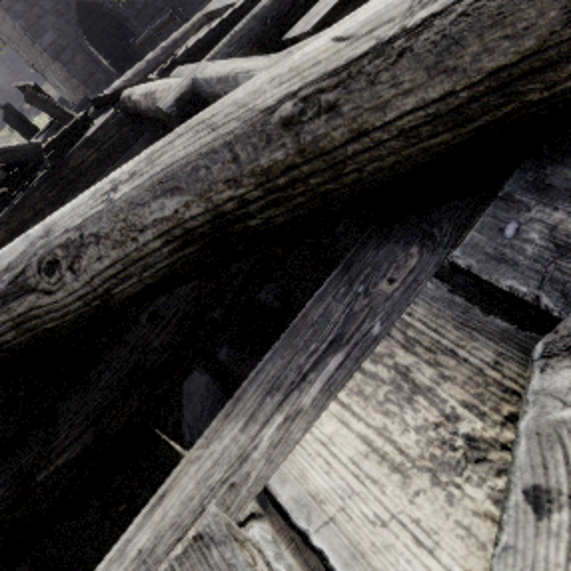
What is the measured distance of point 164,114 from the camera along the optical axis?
5.14 metres

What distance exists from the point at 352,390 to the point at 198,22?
8.96 m

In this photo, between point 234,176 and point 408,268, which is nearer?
point 408,268

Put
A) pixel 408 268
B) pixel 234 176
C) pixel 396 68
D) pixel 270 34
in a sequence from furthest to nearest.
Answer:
pixel 270 34
pixel 234 176
pixel 408 268
pixel 396 68

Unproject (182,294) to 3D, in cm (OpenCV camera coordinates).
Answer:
(-54, 2, 348)

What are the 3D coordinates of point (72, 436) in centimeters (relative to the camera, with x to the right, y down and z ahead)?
(-103, 70, 340)

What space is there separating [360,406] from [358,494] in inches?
5.7

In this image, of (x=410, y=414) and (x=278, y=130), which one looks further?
(x=278, y=130)

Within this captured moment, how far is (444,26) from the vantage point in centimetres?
108

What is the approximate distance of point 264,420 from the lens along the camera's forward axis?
1.32 metres

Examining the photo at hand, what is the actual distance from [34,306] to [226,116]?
1146mm

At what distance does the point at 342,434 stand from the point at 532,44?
725 mm

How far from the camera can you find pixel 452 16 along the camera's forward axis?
1063 millimetres

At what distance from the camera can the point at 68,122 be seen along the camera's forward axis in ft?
25.4

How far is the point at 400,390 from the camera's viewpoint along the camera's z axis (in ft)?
3.62

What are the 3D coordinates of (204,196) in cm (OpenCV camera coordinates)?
(-20, -23, 160)

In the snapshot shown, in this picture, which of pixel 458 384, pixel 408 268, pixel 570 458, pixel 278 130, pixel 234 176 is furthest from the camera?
pixel 234 176

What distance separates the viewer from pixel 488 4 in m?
1.02

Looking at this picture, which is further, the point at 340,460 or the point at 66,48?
the point at 66,48

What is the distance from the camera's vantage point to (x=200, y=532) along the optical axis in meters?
1.02

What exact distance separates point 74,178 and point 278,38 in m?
3.03

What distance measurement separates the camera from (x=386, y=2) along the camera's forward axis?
3.97 ft

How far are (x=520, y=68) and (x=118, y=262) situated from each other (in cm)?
129
